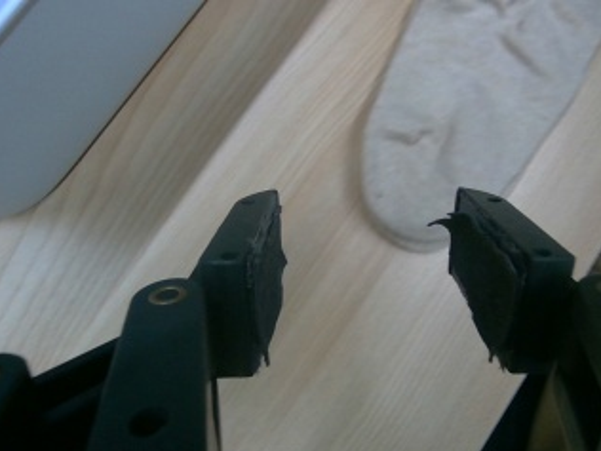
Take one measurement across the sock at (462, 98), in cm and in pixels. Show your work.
Real size ≈ 8.3 cm
Endpoints: (390, 63), (543, 139)
Size in pixels = √((543 − 390)² + (139 − 63)²) = 171 px
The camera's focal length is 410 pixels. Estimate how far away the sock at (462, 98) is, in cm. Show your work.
Depth = focal length × real size ÷ size in pixels = 410 × 8.3 ÷ 171 = 19.9 cm
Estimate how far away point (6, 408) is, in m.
0.05
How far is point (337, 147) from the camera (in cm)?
19.0
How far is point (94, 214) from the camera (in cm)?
17.6
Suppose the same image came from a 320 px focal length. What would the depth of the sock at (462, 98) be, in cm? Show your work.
Depth = focal length × real size ÷ size in pixels = 320 × 8.3 ÷ 171 = 15.5 cm
